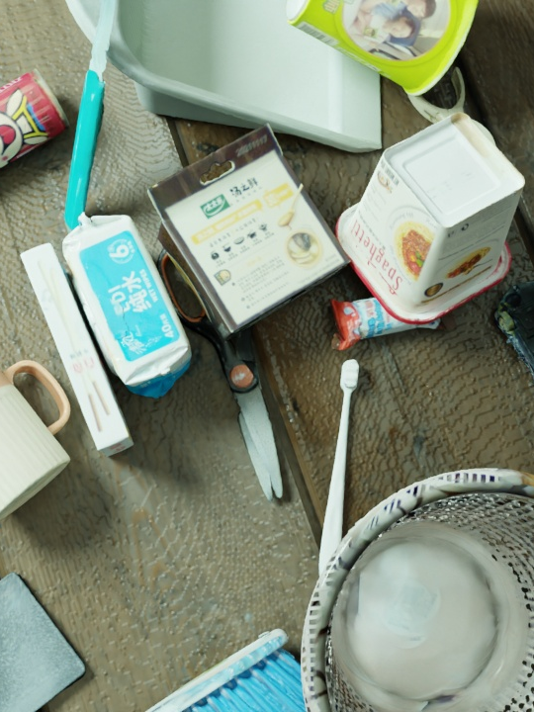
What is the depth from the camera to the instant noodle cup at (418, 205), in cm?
68.1
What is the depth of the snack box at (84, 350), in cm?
69.0
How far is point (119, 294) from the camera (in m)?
0.662
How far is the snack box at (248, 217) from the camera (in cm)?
70.6
